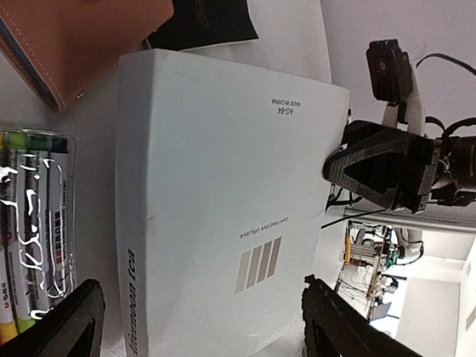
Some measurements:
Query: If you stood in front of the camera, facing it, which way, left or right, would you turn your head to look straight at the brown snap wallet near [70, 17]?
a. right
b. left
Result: a.
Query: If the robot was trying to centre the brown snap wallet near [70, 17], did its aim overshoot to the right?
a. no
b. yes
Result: b.
